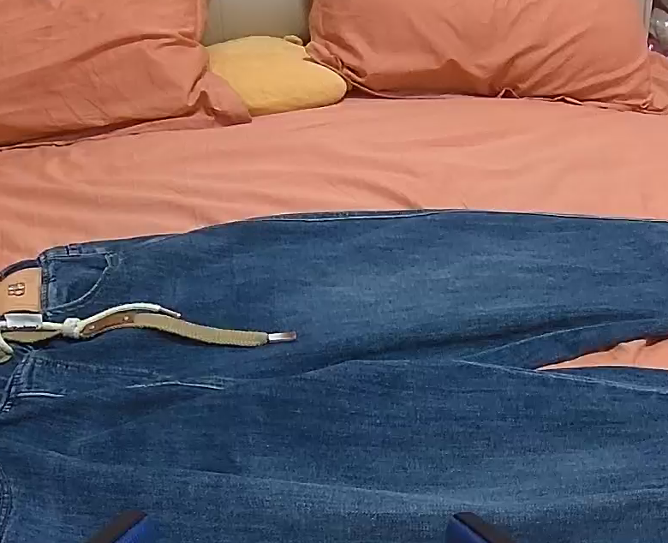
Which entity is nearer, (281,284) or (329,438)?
(329,438)

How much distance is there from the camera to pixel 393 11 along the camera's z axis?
3.227 feet

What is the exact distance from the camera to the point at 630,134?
0.933 meters

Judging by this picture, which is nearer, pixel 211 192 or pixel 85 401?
pixel 85 401

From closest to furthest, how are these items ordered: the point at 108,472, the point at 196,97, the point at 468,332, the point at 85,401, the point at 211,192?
1. the point at 108,472
2. the point at 85,401
3. the point at 468,332
4. the point at 211,192
5. the point at 196,97

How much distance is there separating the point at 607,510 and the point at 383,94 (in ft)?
2.636

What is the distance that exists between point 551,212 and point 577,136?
260mm

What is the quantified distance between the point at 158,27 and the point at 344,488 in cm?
80.4

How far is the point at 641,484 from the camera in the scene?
1.289 ft

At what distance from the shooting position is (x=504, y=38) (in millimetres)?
991

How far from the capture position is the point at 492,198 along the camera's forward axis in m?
0.741

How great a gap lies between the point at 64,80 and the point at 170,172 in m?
0.278

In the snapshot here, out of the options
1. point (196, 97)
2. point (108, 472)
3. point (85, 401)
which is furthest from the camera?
point (196, 97)

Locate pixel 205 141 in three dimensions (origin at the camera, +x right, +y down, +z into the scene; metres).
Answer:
(-0.179, -0.188, 0.879)

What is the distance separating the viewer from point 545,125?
3.069 ft

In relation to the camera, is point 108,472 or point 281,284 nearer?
point 108,472

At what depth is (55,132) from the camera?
2.991ft

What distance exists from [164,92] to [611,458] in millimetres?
795

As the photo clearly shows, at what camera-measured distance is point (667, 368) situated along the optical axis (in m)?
0.502

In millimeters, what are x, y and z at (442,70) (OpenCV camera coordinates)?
(179, -333, 998)

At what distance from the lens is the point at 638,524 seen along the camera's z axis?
354 mm

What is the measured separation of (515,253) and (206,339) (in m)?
0.327

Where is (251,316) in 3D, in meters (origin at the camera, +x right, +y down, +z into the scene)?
(-0.070, 0.038, 0.535)
